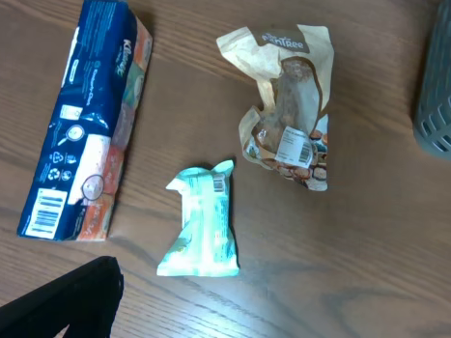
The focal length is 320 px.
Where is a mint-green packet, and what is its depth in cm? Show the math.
Position in the image: (202, 256)
Opposite edges: (197, 167), (197, 275)
Size in pixels = 275 - 167 = 108 px
Actual size ~ 11.8 cm
Depth = focal length * actual size / size in pixels = 320 * 11.8 / 108 = 35.0 cm
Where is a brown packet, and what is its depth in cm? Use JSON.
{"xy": [283, 56], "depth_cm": 36.1}
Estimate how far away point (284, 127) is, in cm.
35.3
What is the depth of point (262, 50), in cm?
35.7
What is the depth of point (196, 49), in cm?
41.7
